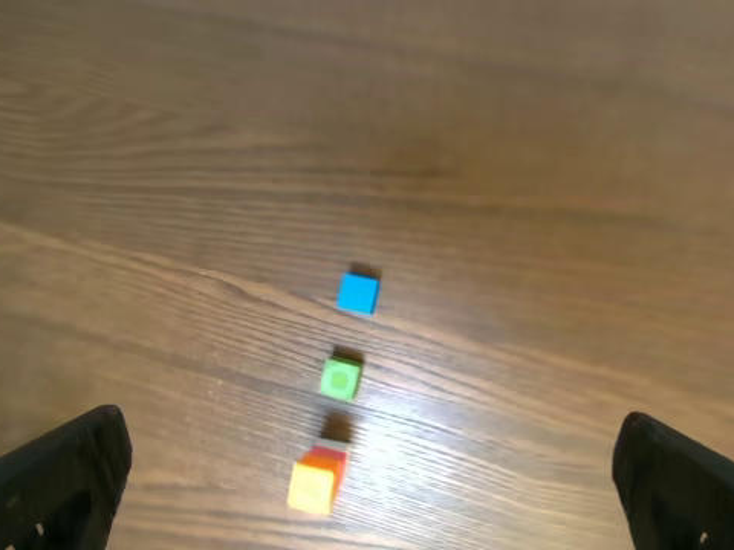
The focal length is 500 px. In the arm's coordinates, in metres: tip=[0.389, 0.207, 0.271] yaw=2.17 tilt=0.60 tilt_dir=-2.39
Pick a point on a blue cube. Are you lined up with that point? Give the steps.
Blue cube: pixel (358, 294)
Going straight down, the gripper lands at: (411, 358)
Error right in the picture ≈ -0.038 m
Error up in the picture ≈ 0.047 m
Picture right, in the arm's axes = (cos(yaw), sin(yaw)) = (cos(2.17), sin(2.17)) = (-0.564, 0.826)
Picture up, in the arm's axes = (-sin(yaw), cos(yaw)) = (-0.826, -0.564)
Move = error right * picture right + error up * picture up = -0.038 * (-0.564, 0.826) + 0.047 * (-0.826, -0.564) = (-0.017, -0.058) m
Target = tip + move = (0.389, 0.207) + (-0.017, -0.058) = (0.372, 0.149) m
Distance to move = sqrt((-0.017)^2 + (-0.058)^2) = 0.060 m
Lined up (within 0.02 m)? 0.060 >= 0.02, so no
